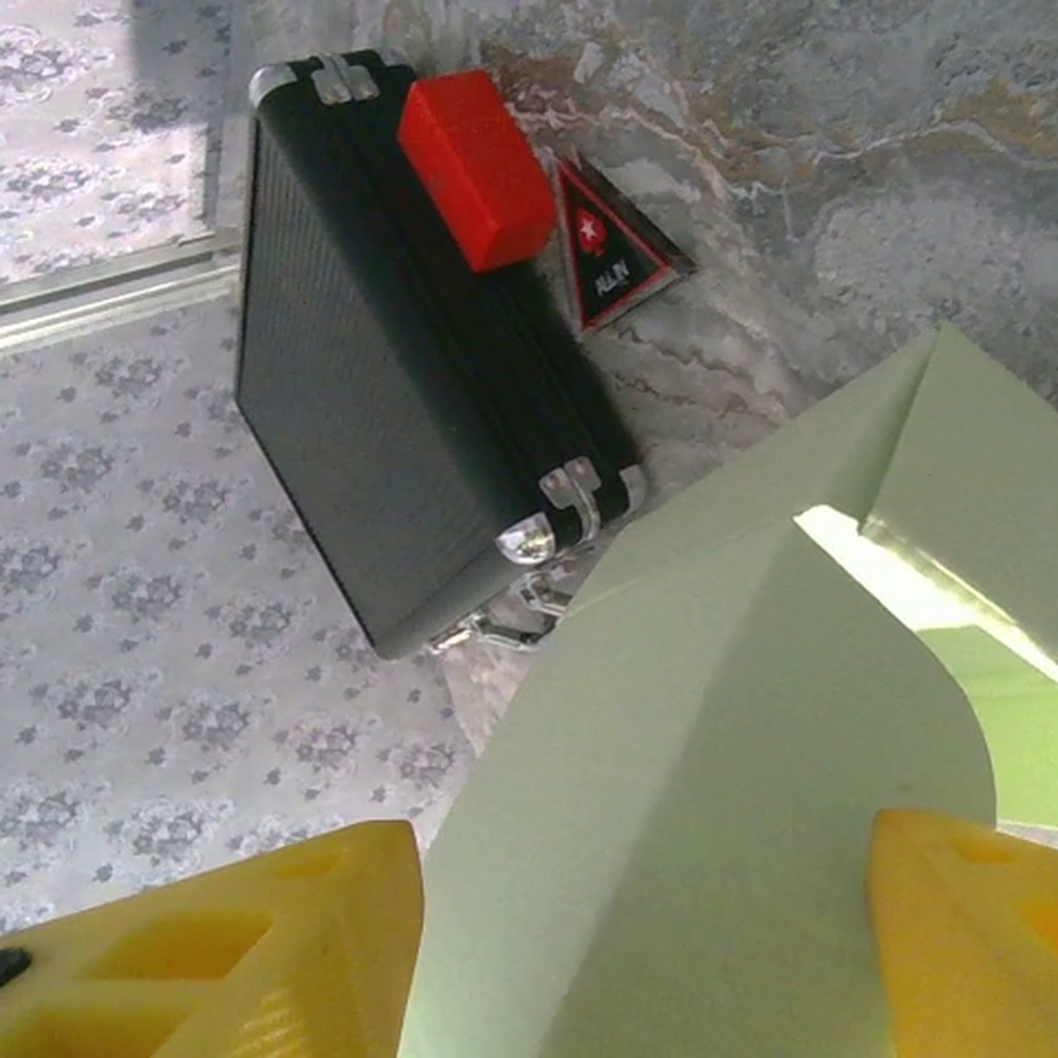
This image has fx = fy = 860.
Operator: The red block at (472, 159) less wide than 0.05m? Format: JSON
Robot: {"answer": true}
